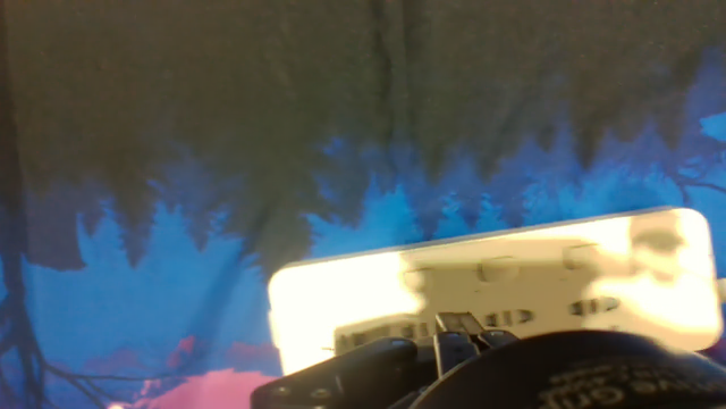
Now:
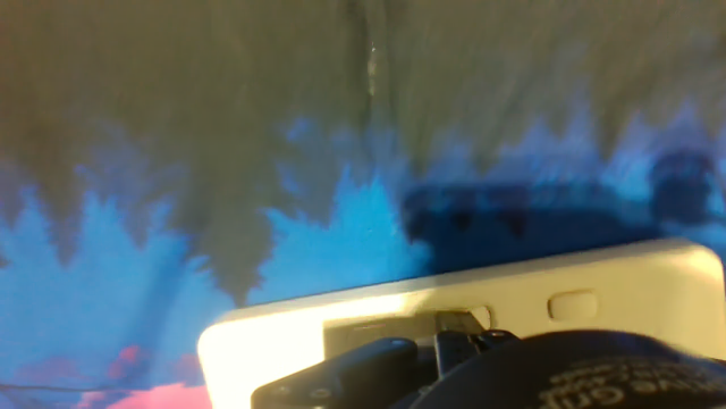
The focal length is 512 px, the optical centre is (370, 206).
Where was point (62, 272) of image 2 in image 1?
[132, 271]
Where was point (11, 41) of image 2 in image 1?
[97, 79]
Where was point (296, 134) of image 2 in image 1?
[332, 152]
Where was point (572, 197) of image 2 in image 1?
[559, 200]
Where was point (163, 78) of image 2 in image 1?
[224, 109]
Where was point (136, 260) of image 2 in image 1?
[196, 260]
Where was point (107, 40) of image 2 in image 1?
[178, 78]
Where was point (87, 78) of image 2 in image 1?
[161, 110]
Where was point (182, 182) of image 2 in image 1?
[236, 193]
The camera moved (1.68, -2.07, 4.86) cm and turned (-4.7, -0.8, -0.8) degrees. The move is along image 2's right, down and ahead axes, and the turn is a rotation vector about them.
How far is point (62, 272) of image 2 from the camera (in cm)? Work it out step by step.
Same point in image 1: (132, 271)
Lens distortion: small
With the camera's turn undone = (132, 271) rotated by (4.7, 0.8, 0.8) degrees = (142, 225)
Shift in x = 142 - 62 = 80 px
Pixels from centre = 142 - 370 = -228 px
Depth = (focal length × move right - pixels from centre × move ahead) / shift = (512 × 1.68 - (-228) × 4.86) / 80 = (860.16 - (-1108.08)) / 80 = 1968.24 / 80 = 24.6 cm
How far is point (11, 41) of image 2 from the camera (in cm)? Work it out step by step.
Same point in image 1: (97, 79)
Lens distortion: small
With the camera's turn undone = (97, 79) rotated by (4.7, 0.8, 0.8) degrees = (102, 31)
Shift in x = 102 - 11 = 91 px
Pixels from centre = 102 - 370 = -268 px
Depth = (focal length × move right - pixels from centre × move ahead) / shift = (512 × 1.68 - (-268) × 4.86) / 91 = (860.16 - (-1302.48)) / 91 = 2162.64 / 91 = 23.8 cm
